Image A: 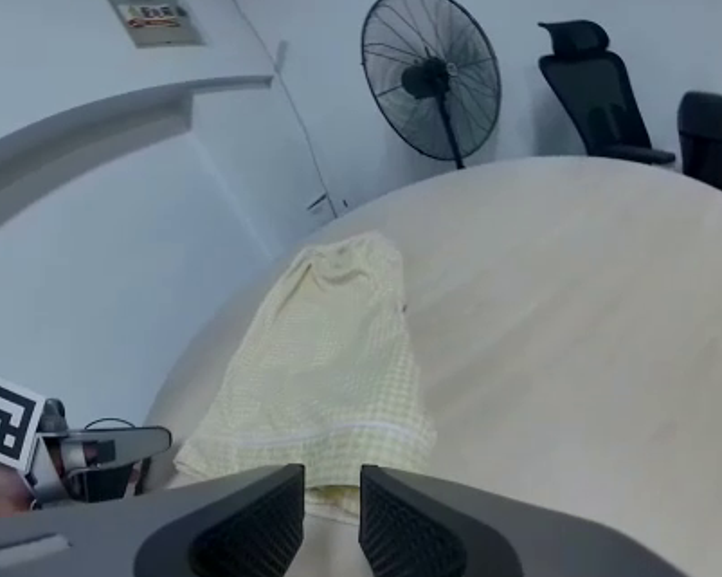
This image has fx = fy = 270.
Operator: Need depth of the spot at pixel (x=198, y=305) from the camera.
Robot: 91.6 centimeters
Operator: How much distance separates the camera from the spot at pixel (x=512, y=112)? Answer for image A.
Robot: 127.4 centimeters
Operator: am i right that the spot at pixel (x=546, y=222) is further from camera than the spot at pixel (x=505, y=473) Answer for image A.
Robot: yep
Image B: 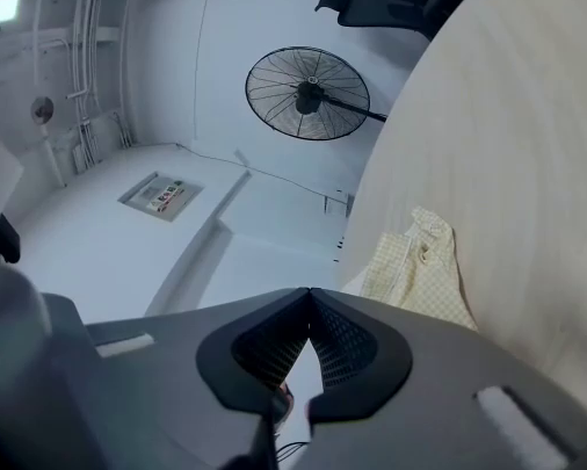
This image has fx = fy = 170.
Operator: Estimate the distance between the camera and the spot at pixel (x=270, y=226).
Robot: 125.1 centimeters
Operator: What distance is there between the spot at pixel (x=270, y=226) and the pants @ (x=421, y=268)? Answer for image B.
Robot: 110.7 centimeters
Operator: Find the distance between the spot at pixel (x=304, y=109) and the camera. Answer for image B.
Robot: 92.8 centimeters
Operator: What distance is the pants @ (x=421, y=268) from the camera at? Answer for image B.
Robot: 19.9 centimeters
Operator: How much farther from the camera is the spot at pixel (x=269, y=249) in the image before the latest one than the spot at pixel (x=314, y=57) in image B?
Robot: 51.6 centimeters
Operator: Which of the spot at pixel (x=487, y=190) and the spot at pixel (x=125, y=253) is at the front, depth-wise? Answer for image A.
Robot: the spot at pixel (x=487, y=190)
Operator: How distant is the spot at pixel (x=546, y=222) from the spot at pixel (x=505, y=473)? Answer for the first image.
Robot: 32.7 centimeters
